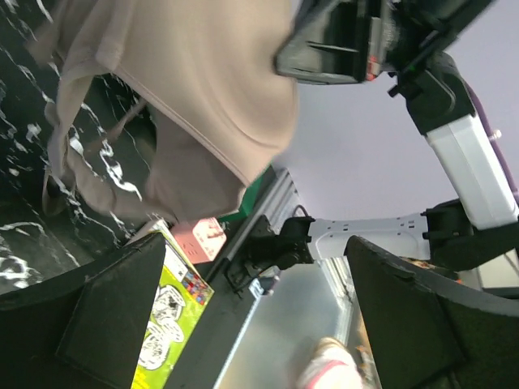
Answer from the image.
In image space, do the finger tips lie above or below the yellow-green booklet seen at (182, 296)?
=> Above
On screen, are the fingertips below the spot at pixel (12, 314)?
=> No
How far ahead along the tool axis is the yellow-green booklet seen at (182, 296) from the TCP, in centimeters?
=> 9.5 centimeters
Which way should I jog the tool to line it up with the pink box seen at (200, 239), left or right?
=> Left
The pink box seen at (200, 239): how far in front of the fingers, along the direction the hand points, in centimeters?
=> 17.3 centimeters
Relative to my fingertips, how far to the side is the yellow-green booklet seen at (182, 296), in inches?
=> 4.2 inches left
